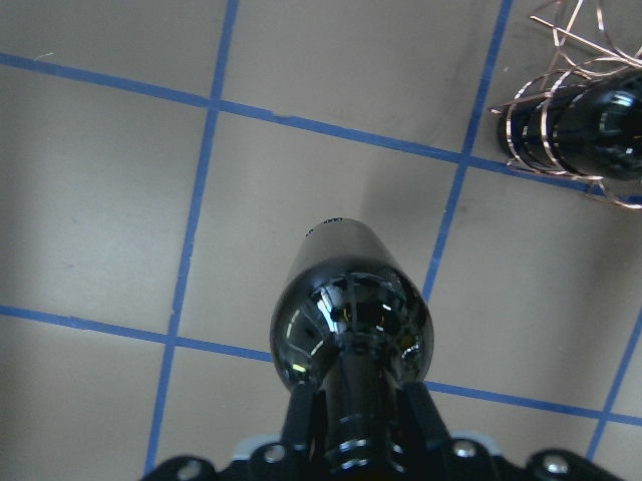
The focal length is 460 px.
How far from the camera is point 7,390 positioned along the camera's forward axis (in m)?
0.48

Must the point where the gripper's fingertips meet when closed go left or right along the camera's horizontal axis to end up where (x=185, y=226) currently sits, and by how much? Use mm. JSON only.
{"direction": "left", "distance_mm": 149}

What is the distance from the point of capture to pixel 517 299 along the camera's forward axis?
1.587 feet

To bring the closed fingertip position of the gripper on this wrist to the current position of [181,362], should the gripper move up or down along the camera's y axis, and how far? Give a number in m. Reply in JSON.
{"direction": "down", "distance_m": 0.069}

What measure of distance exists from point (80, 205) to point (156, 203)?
72 mm

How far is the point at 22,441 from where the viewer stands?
0.49 meters

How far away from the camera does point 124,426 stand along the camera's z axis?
0.49m

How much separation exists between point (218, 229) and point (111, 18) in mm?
211

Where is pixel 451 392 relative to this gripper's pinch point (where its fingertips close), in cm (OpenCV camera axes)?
(12.4, 10.8, 34.2)

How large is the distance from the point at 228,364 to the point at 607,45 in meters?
0.49

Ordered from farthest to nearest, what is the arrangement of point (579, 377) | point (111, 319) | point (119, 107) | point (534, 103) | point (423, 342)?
point (579, 377), point (111, 319), point (119, 107), point (534, 103), point (423, 342)

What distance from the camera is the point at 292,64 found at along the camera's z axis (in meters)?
0.43

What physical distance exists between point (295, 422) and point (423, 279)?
0.37 m

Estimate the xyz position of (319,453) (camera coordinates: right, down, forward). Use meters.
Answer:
(-0.002, 0.053, 0.114)

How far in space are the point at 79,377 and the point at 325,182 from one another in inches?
12.70

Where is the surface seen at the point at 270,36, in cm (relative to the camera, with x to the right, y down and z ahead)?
(-5.1, -18.3, 42.0)

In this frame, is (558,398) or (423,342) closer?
(423,342)

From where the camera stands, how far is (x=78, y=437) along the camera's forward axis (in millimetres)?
490

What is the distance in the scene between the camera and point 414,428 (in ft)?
0.40

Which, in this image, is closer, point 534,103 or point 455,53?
point 534,103

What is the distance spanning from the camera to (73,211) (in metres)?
0.44

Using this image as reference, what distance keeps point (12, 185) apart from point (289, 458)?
1.471 feet

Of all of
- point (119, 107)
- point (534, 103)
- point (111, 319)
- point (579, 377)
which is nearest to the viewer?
point (534, 103)

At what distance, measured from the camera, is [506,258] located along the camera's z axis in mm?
474

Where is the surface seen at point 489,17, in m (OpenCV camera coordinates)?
(0.149, -0.203, 0.426)

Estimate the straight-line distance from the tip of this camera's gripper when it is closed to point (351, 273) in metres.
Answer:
0.06

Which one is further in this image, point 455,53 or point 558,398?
point 558,398
